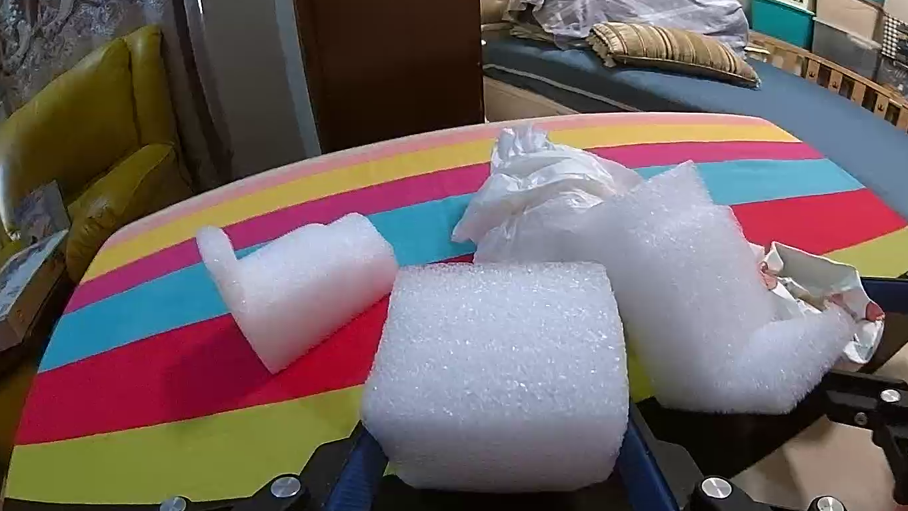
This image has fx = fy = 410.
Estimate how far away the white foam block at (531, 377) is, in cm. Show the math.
Real span ≈ 6.4 cm
Edge pixels: (368, 379), (626, 376)
Apparent span = √((626 - 368)² + (379 - 376)²) = 258 px
Depth = focal length × real span / apparent span = 410 × 6.4 / 258 = 10.2 cm
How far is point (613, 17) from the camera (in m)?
1.272
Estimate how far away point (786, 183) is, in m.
0.297
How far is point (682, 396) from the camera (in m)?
0.128
